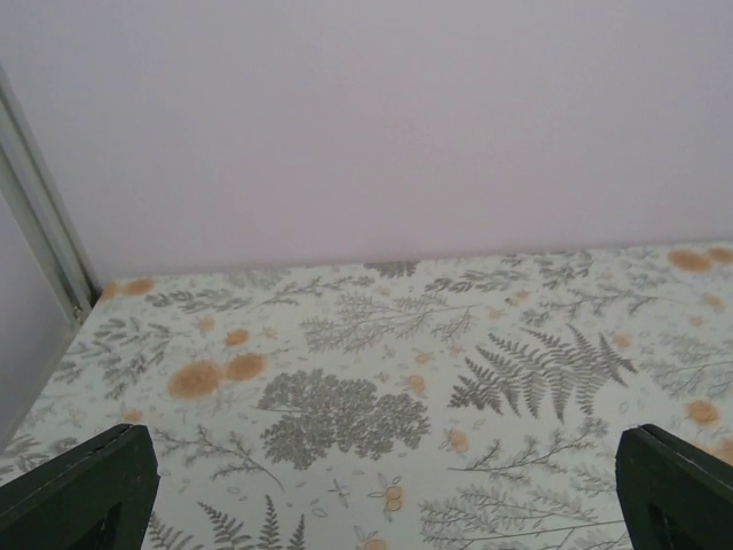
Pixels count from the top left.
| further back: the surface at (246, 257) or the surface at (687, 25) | The surface at (246, 257). |
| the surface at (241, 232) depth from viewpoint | 50.8 centimeters. |
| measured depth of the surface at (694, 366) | 38.8 centimeters. |
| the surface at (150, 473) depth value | 9.5 centimeters. |
